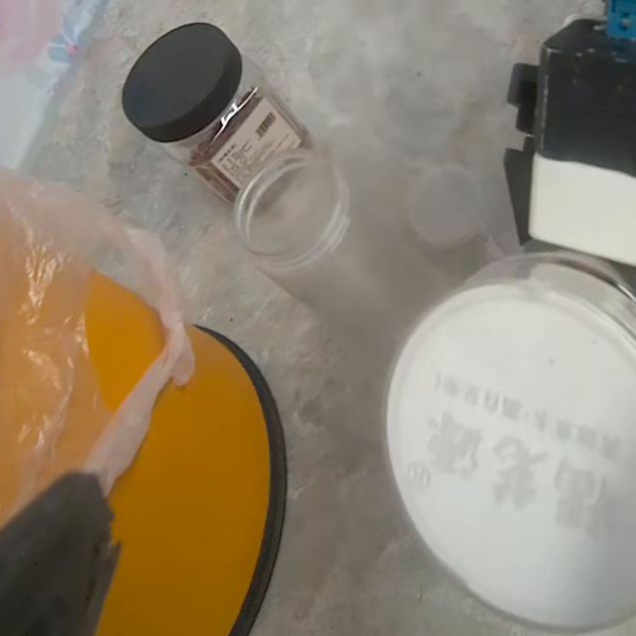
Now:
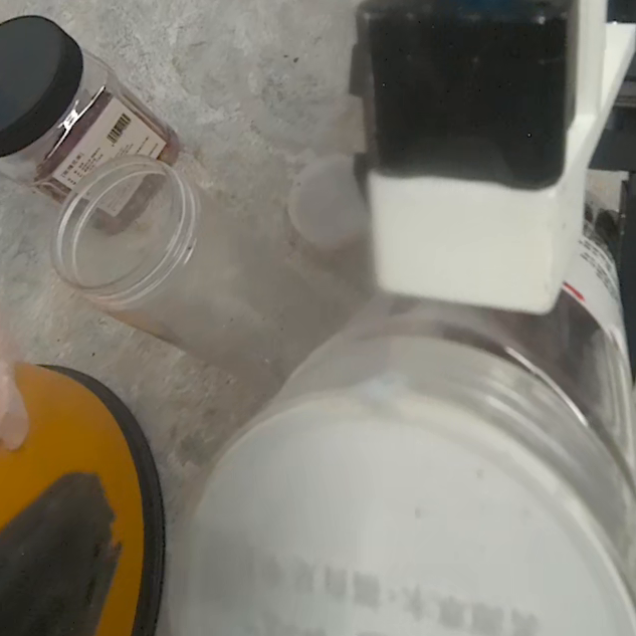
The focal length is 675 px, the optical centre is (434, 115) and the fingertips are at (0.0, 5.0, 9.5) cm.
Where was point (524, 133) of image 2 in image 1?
out of view
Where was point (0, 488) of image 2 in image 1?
[170, 417]
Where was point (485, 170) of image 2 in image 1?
[617, 162]
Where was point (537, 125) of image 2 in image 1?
out of view
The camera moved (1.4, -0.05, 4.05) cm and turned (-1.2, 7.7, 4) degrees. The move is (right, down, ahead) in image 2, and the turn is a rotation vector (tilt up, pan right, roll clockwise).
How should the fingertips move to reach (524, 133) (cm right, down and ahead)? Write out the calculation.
Match in image 1: out of view, so can't triangulate
Estimated depth: about 9.3 cm
Right of the camera = (x - centre x) * depth / focal length = (524 - 434) * 9.3 / 675 = 1.2 cm
Down from the camera = (y - centre y) * depth / focal length = (133 - 115) * 9.3 / 675 = 0.2 cm
From the fingertips = (right, down, depth) - fingertips = (1.2, 0.2, 9.3) - (0.0, 5.0, 9.5) = (1.2, -4.8, -0.2) cm
Between the fingers? no
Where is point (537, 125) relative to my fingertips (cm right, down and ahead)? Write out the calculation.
Match in image 1: out of view, so can't triangulate
Estimated depth: about 9.3 cm
Right of the camera = (x - centre x) * depth / focal length = (537 - 434) * 9.3 / 675 = 1.4 cm
Down from the camera = (y - centre y) * depth / focal length = (125 - 115) * 9.3 / 675 = 0.1 cm
From the fingertips = (right, down, depth) - fingertips = (1.4, 0.1, 9.3) - (0.0, 5.0, 9.5) = (1.4, -4.9, -0.2) cm
Between the fingers? no
